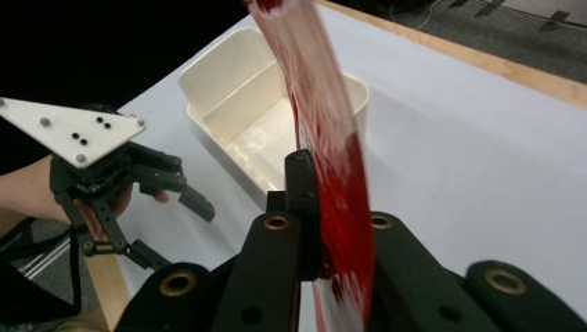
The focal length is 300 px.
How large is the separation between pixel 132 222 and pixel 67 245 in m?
1.207

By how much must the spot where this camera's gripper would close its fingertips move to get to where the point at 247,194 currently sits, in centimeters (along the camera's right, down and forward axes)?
(-6.6, 2.9, 26.6)

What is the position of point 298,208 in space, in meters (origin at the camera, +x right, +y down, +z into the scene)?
(0.002, 0.012, 0.085)

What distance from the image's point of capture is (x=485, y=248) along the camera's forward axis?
27.1cm

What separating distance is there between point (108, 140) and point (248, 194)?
0.597 feet

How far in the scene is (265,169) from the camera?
0.392 meters

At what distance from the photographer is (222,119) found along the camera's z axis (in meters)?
0.398

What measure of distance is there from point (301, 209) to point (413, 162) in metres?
0.285

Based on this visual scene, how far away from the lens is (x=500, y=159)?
31.1 centimetres

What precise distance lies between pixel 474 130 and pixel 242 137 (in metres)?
0.289

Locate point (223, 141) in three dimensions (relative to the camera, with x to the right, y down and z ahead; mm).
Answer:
(-96, -33, 419)

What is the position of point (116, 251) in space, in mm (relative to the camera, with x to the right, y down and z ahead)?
(-146, 71, 249)

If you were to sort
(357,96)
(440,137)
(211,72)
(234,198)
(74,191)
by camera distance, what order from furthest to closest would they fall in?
(211,72), (234,198), (440,137), (357,96), (74,191)

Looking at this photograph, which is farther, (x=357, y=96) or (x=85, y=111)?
(x=357, y=96)

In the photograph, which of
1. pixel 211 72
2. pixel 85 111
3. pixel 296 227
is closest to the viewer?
pixel 296 227

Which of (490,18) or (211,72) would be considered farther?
(490,18)

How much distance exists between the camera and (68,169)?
0.807 ft

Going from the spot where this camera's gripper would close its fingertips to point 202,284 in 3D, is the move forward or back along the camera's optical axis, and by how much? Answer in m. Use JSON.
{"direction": "back", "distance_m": 0.055}

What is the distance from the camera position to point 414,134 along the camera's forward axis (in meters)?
0.356

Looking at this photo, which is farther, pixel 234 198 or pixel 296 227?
pixel 234 198

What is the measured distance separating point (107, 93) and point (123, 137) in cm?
108.8

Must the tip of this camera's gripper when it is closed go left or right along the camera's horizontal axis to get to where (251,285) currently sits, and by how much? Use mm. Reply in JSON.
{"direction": "left", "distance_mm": 16}

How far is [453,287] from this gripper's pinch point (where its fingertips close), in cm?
6.4

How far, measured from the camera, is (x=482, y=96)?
1.176ft

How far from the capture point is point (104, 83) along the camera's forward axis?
3.614 ft

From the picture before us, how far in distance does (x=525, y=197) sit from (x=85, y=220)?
1.316ft

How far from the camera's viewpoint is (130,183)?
28.5cm
